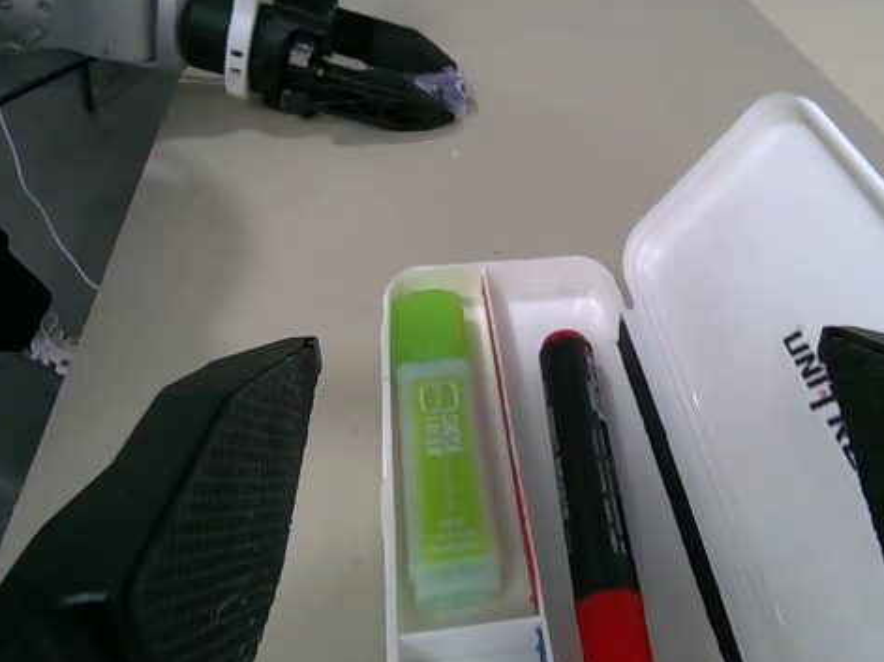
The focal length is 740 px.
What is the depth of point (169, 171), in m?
0.355
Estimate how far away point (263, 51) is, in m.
0.357
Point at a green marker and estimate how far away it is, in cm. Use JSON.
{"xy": [455, 557], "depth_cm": 20.1}
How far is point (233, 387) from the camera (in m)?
0.076
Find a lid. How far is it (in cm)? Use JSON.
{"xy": [425, 317], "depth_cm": 25.9}
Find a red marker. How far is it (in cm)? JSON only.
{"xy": [618, 655], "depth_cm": 18.5}
